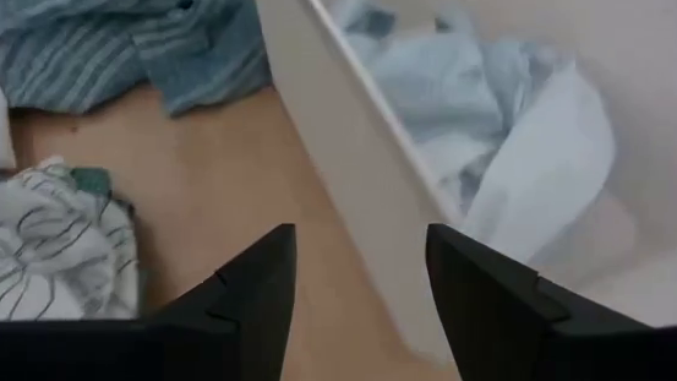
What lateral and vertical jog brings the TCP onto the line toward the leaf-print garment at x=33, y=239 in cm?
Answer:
19.4 cm to the left and 7.1 cm down
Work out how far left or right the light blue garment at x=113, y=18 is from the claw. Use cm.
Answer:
23.2 cm to the left
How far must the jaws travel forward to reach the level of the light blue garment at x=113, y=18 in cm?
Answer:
34.4 cm
